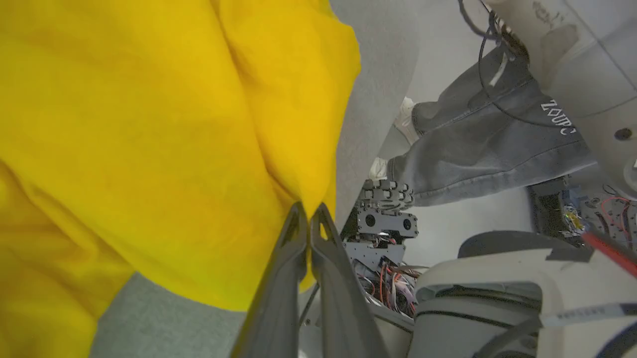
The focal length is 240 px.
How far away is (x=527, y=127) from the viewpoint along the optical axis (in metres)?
0.52

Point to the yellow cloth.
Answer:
(149, 125)

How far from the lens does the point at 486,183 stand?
606mm

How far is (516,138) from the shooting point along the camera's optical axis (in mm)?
530

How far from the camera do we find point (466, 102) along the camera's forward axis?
684 millimetres

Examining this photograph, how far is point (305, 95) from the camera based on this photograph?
0.13 metres

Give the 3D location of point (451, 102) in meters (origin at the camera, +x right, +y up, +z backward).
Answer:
(0.405, 0.212, -0.725)

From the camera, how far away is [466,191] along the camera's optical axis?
0.63 meters

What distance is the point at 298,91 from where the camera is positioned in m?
0.13

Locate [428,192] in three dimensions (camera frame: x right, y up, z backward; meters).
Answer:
(0.301, -0.052, -0.658)

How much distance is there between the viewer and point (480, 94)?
64.0 centimetres
